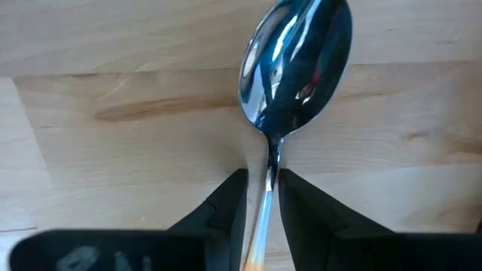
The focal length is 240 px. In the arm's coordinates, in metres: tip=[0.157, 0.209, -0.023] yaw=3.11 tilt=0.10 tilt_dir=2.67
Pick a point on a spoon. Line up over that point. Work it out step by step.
Spoon: pixel (294, 65)
Going straight down, the gripper lands at: (263, 177)
Error right in the image ≈ 0.004 m
Error up in the image ≈ 0.050 m
Image right, in the arm's axes = (cos(yaw), sin(yaw)) = (cos(3.11), sin(3.11)) = (-1.000, 0.032)
Image up, in the arm's axes = (-sin(yaw), cos(yaw)) = (-0.032, -1.000)
Move = error right × image right + error up × image up = 0.004 × (-1.000, 0.032) + 0.050 × (-0.032, -1.000) = (-0.006, -0.050) m
Target = tip + move = (0.157, 0.209) + (-0.006, -0.050) = (0.151, 0.159) m
Distance to move = √((-0.006)² + (-0.050)²) = 0.050 m
Lined up already (within 0.02 m)? 0.050 ≥ 0.02, so no
